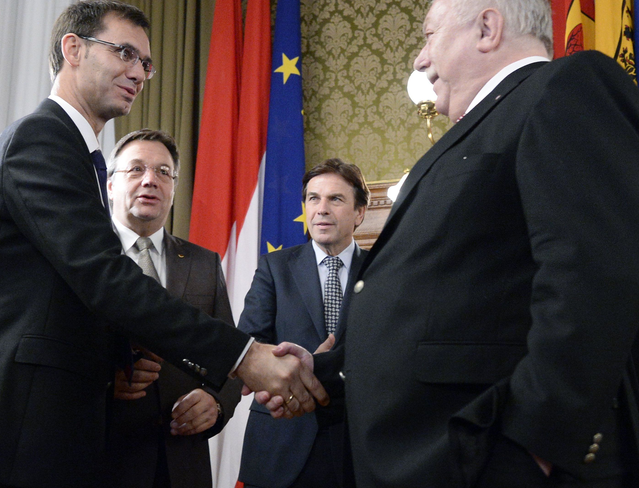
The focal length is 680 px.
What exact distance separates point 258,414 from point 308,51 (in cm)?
313

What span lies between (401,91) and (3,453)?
12.7ft

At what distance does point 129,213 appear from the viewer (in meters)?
2.69

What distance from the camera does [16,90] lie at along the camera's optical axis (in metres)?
4.69

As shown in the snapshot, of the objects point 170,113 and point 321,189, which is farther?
point 170,113

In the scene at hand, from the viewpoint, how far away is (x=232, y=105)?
15.1ft

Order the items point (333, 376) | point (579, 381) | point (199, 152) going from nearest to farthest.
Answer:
point (579, 381) → point (333, 376) → point (199, 152)

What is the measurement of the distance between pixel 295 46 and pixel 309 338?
8.61ft

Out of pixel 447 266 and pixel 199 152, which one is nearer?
pixel 447 266

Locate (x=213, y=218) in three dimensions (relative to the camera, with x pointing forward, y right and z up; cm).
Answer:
(446, -69, 17)

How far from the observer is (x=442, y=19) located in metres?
1.68

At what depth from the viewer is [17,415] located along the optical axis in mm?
1516

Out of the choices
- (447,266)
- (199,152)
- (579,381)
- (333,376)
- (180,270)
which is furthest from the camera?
(199,152)

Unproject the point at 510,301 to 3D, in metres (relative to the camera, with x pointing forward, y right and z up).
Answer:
(1.24, 0.35, -0.10)

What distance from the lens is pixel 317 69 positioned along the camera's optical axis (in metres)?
4.99

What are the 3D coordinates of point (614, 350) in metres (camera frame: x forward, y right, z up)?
(1.08, 0.47, -0.17)

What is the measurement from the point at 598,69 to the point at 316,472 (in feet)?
5.78

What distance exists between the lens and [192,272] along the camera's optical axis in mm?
2656

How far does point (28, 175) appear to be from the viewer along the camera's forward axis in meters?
1.66

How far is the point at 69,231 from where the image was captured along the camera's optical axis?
1.65 meters

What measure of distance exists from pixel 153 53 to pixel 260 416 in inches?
120

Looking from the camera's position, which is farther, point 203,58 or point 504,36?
point 203,58

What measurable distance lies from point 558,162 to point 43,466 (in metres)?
1.24
